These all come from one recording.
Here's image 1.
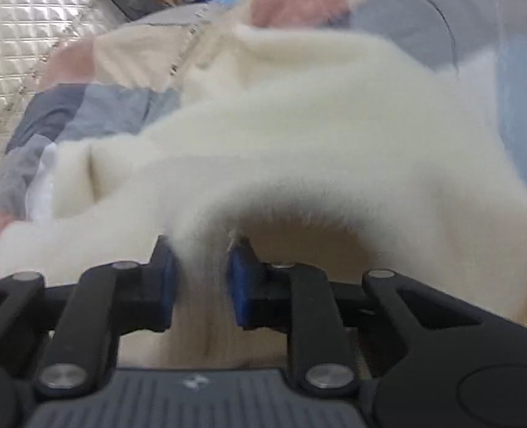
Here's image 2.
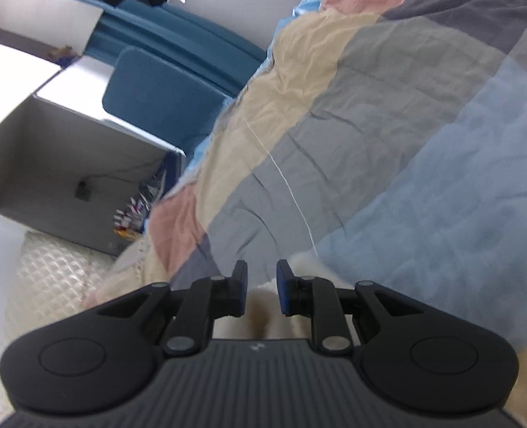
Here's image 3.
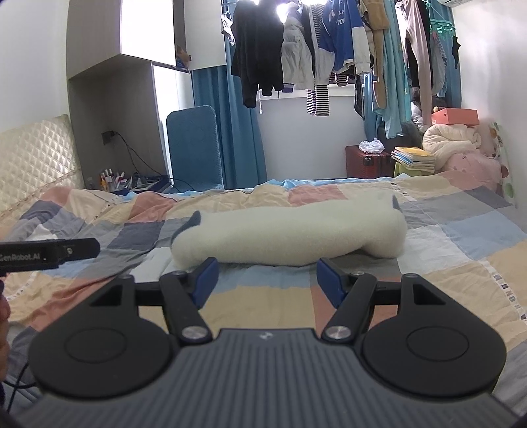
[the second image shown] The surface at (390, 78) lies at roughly 20.1 cm from the camera.
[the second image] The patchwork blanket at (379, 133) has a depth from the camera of 20.3 cm.
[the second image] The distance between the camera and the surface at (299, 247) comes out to 25.1 cm.
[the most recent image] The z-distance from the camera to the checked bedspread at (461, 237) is 43.6 cm.
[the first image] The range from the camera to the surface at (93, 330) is 7.0 cm.
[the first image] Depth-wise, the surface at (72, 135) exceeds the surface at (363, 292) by 62.1 cm.
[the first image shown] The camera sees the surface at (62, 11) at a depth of 103.6 cm.
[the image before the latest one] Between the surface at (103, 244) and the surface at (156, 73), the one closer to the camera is the surface at (156, 73).
